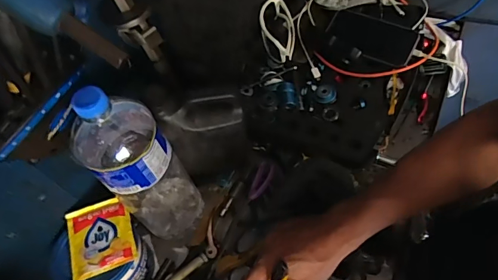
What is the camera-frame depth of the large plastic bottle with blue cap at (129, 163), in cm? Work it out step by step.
Edge pixels: (73, 94), (200, 217)
Physical size across the view: about 22.5 cm
Size in pixels = sqrt((200 - 73)^2 + (217 - 94)^2) = 177 px
Focal length: about 410 px
Depth = focal length * physical size / size in pixels = 410 * 22.5 / 177 = 52.1 cm
